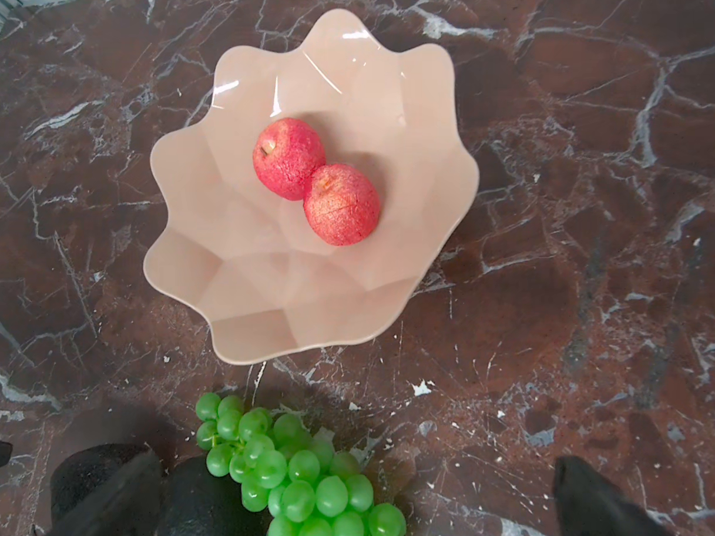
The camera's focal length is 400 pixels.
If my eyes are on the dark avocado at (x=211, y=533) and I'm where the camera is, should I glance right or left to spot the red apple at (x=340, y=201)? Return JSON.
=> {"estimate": "right"}
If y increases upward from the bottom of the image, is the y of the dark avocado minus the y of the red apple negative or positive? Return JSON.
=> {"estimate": "negative"}
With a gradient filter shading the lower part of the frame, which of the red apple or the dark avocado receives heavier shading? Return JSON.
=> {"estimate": "the dark avocado"}
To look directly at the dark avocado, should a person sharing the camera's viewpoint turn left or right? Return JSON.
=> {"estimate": "left"}
